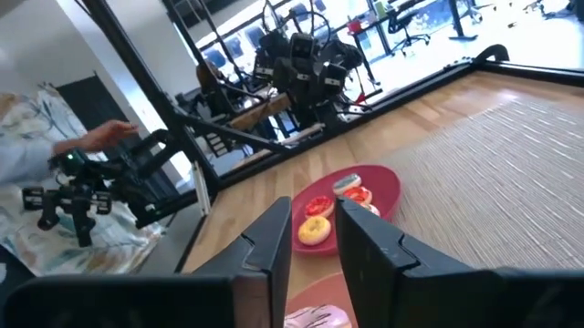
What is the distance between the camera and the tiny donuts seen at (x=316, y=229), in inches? 16.7 inches
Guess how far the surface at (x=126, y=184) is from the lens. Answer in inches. 33.5 inches
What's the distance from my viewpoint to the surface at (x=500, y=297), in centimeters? 3.6 centimeters
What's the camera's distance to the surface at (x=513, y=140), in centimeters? 41.7 centimeters
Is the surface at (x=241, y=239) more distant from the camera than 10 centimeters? no
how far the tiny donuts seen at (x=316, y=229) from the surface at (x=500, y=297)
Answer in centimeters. 39.5 centimeters
